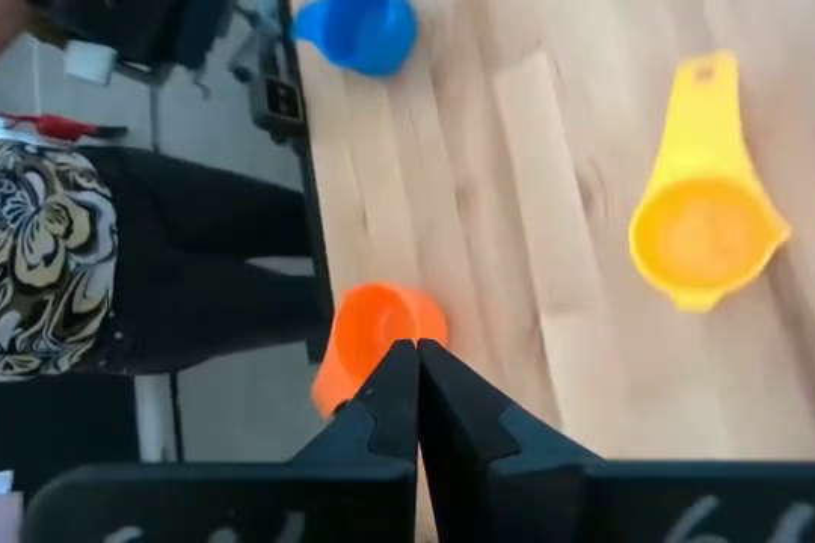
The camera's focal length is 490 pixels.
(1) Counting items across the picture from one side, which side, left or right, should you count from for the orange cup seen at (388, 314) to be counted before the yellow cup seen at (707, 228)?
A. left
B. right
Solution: A. left
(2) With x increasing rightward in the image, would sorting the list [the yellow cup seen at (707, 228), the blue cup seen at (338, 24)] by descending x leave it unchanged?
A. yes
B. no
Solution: A. yes
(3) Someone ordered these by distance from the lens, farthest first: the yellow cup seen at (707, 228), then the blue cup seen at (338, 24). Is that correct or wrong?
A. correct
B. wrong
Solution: B. wrong
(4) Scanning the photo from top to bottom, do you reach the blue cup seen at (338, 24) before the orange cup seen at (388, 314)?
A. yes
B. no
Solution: A. yes
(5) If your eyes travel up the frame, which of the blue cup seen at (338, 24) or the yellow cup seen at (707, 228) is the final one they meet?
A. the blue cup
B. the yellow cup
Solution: A. the blue cup
